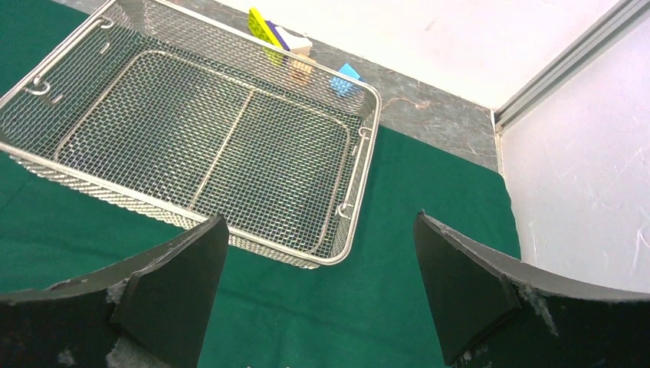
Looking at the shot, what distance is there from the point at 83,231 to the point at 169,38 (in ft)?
0.917

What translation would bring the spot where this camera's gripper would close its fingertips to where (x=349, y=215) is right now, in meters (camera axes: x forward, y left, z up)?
(0.199, -0.029, -0.015)

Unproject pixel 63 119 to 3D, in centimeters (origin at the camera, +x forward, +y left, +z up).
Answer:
(36.2, 28.7, 7.3)

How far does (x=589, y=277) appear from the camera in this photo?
380mm

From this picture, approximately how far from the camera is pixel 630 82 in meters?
0.411

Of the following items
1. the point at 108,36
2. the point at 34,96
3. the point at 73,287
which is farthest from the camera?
the point at 108,36

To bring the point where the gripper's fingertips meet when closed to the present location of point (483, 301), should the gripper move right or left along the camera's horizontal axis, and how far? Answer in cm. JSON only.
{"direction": "right", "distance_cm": 4.3}

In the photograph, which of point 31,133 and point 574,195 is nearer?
point 31,133

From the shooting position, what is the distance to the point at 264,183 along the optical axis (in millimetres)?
408

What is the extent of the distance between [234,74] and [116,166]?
202 mm

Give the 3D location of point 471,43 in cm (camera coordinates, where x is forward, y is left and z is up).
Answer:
(53.5, -24.0, 23.1)

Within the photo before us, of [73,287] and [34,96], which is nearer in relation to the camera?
[73,287]

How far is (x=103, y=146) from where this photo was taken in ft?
1.217

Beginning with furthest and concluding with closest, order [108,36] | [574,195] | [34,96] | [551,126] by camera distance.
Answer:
1. [551,126]
2. [574,195]
3. [108,36]
4. [34,96]

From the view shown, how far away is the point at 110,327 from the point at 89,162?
1.189ft

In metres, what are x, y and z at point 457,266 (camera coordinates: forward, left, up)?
(0.101, -0.041, -0.025)

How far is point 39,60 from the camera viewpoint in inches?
15.80

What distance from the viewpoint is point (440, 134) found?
0.536m

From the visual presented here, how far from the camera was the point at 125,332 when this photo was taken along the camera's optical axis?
2.87 inches

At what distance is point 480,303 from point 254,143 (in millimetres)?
375

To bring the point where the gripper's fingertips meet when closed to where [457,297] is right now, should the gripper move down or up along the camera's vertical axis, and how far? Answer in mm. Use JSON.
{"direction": "down", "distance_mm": 18}

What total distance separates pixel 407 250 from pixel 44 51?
0.516 m

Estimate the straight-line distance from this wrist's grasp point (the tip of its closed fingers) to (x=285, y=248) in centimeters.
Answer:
16.9

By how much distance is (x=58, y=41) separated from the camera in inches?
16.55

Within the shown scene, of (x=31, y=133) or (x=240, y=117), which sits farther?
(x=240, y=117)

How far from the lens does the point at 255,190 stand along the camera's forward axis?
0.397 metres

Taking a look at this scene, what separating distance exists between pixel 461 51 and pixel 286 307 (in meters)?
0.487
